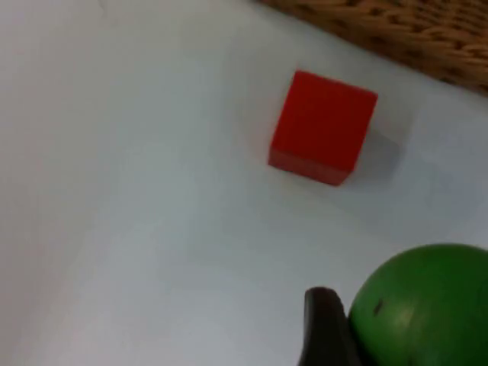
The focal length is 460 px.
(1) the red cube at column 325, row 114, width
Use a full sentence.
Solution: The span of the red cube at column 325, row 114 from edge to edge is 48 mm.
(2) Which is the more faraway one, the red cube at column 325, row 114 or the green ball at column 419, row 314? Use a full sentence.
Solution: Given the red cube at column 325, row 114 and the green ball at column 419, row 314, the farther one from the lens is the red cube.
